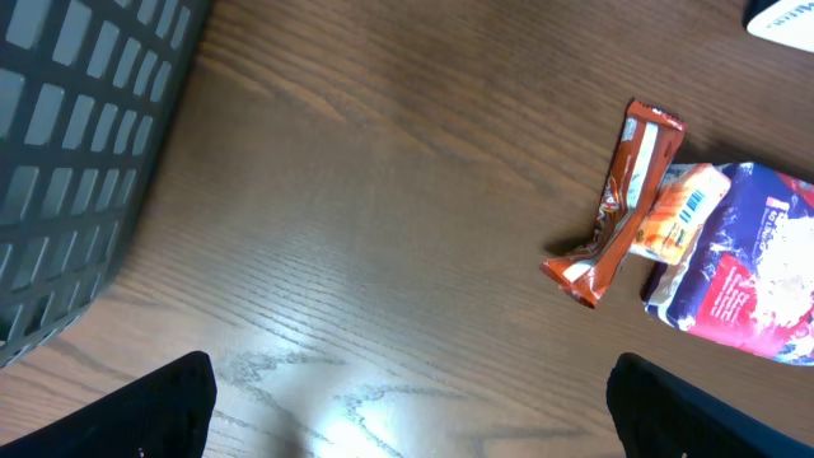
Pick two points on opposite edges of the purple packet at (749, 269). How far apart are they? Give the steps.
Actual size ≈ 13.1 cm
Edges: (724, 343), (782, 175)
Size in the image = √((782 − 724)² + (343 − 175)²) = 178 px
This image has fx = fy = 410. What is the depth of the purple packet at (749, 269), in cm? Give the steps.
Distance = focal length × actual size / size in the image = 410 × 13.1 / 178 = 30.2 cm
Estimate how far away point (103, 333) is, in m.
0.330
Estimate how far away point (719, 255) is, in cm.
30.0
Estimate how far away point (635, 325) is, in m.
0.360
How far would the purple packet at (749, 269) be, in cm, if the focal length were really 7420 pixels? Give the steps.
Distance = focal length × actual size / size in the image = 7420 × 13.1 / 178 = 546.1 cm
